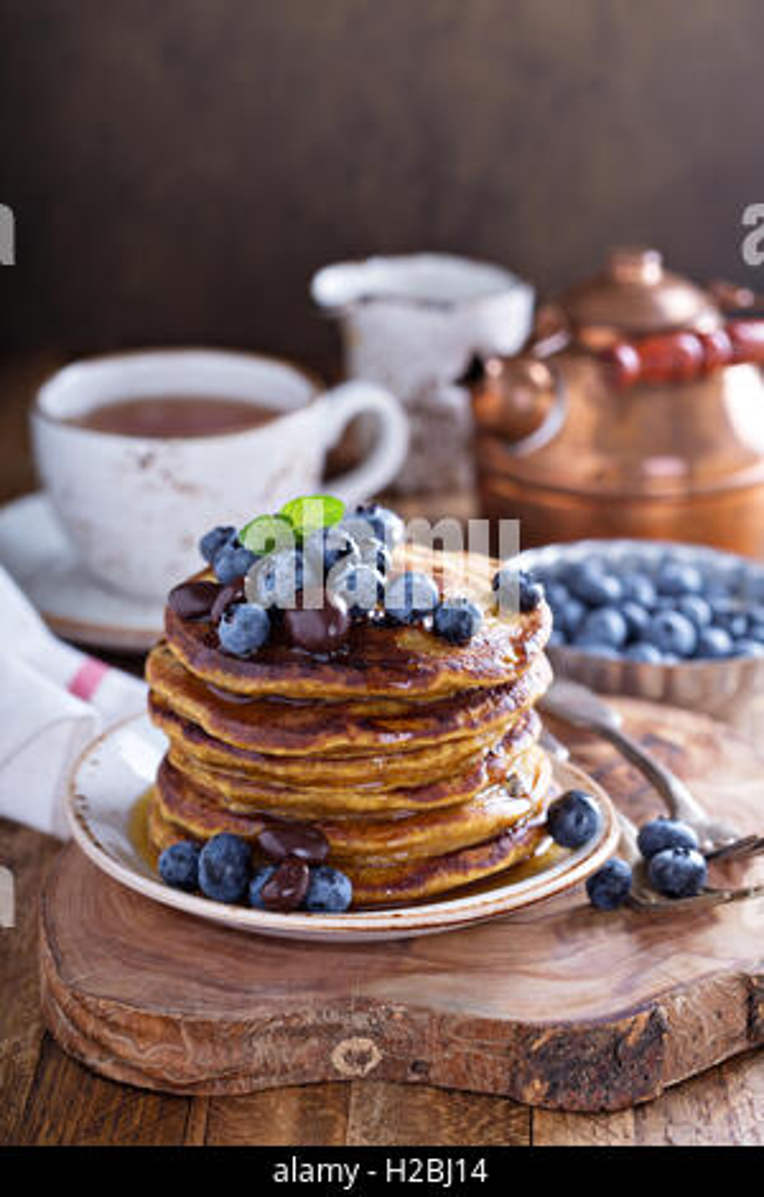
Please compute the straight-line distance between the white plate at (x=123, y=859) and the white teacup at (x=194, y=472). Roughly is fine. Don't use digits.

nineteen centimetres

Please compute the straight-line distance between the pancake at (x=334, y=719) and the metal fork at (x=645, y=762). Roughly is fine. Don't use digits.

twelve centimetres

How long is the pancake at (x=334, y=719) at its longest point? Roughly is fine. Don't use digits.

nine centimetres

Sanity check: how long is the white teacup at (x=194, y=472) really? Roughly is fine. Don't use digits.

twelve centimetres

